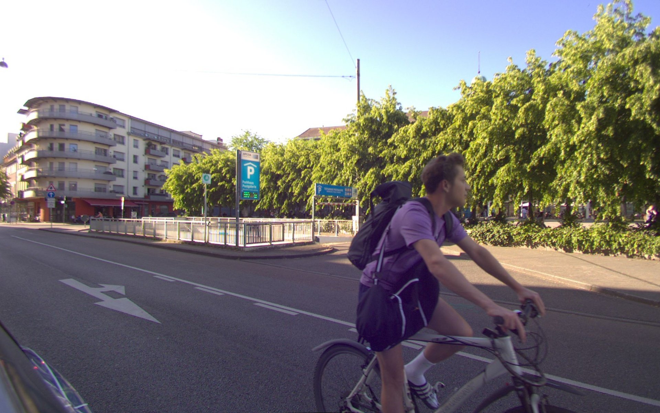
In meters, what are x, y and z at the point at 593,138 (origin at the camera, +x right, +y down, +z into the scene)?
(8.11, -1.94, 10.35)

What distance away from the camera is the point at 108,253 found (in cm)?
1351

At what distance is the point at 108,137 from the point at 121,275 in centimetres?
5908

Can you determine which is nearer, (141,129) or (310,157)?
(310,157)

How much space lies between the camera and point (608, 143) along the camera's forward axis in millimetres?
10331

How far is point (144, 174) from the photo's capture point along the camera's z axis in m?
64.4

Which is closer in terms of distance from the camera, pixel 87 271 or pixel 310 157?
pixel 87 271

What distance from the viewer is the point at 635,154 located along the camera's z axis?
10.0 metres

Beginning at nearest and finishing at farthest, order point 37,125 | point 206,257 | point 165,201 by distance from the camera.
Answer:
point 206,257, point 37,125, point 165,201

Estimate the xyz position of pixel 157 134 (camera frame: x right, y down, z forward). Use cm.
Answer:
(-3284, -1364, 6746)

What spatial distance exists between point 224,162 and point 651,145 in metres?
30.3

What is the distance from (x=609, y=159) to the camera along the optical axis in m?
10.7

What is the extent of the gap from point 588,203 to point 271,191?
2186 centimetres

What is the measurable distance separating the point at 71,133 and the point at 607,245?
6268cm

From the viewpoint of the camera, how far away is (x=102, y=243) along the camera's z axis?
722 inches

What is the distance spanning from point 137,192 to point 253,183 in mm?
57483

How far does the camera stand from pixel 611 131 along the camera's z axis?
33.3 ft

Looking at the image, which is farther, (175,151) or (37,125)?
(175,151)

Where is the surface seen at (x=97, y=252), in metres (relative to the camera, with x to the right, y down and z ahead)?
(-9.11, 1.84, 13.71)

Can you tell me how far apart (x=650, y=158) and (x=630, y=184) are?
1.80m

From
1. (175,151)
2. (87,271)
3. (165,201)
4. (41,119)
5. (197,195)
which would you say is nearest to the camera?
(87,271)

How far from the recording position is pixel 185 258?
1228cm

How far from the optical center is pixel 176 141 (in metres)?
72.5
